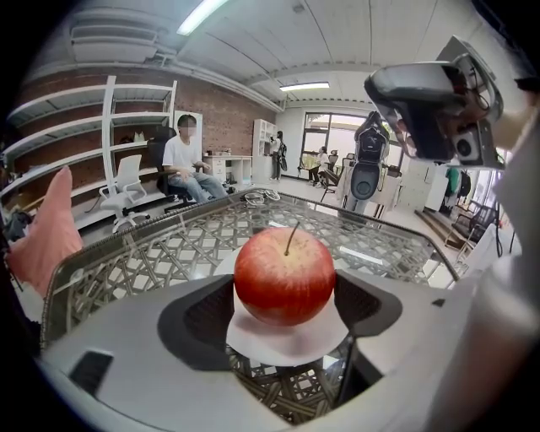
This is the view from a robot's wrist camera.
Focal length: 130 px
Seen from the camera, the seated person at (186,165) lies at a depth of 119 cm.
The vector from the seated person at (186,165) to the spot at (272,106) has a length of 345 cm.
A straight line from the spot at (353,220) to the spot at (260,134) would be 368 cm long.
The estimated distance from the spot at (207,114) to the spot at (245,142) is 125 cm.
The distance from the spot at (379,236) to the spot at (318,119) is 458 cm.
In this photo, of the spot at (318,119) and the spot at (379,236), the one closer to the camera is the spot at (379,236).
